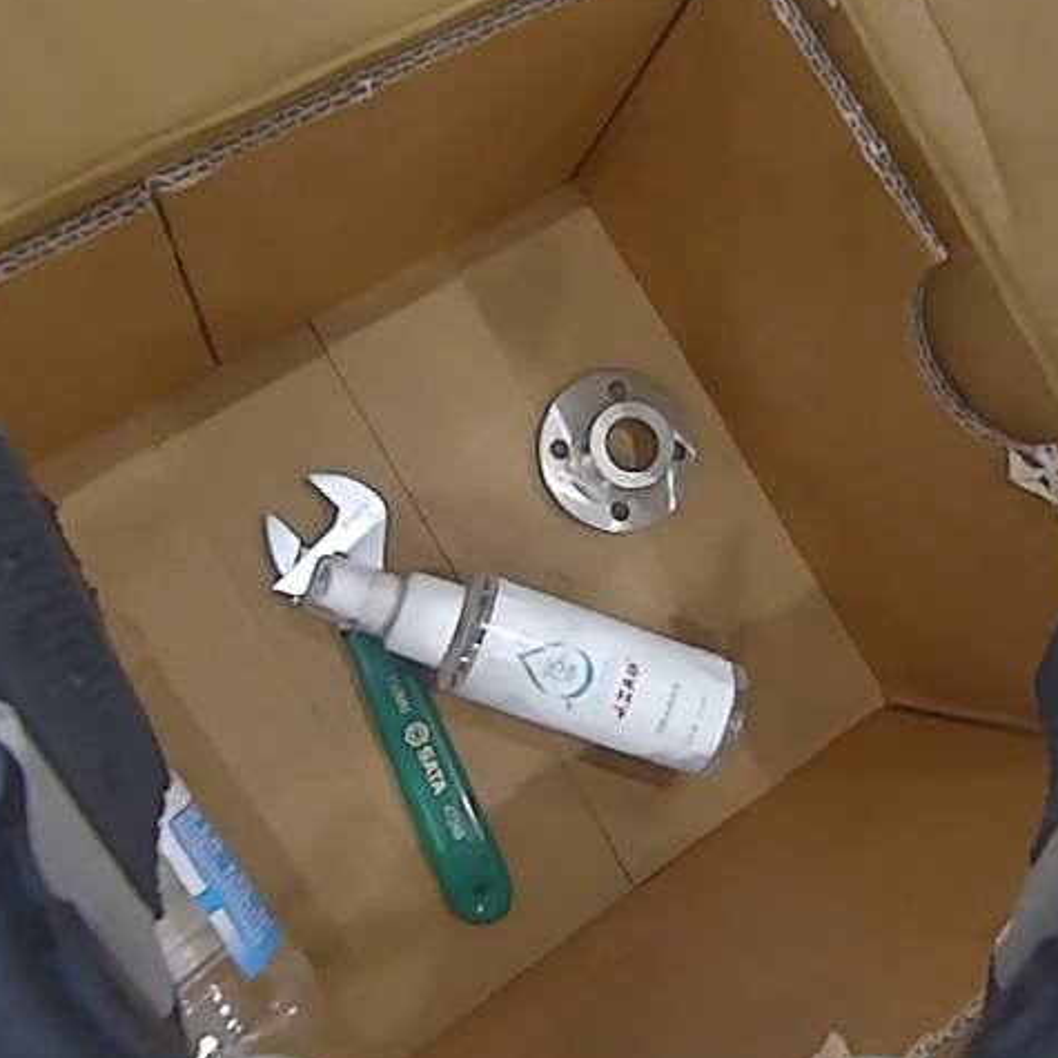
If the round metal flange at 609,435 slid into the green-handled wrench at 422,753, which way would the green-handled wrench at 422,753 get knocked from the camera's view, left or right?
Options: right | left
left
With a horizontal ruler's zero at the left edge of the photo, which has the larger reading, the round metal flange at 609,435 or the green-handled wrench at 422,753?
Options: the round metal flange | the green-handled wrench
the round metal flange
